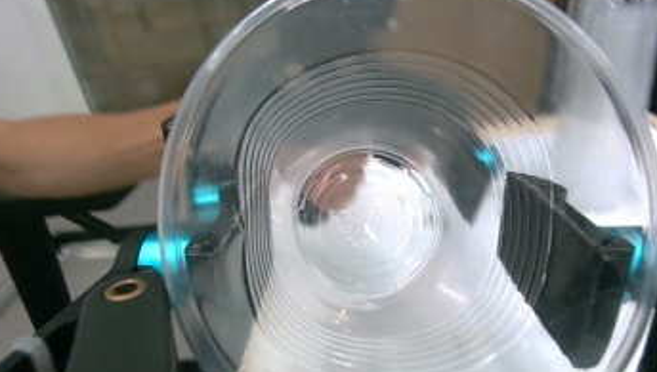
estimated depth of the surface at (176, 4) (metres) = 2.23
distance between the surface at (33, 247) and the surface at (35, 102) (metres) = 2.21
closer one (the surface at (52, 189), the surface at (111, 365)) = surface at (111, 365)
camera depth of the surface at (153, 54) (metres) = 2.31
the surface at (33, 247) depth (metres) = 0.48
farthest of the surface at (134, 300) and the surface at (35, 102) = surface at (35, 102)
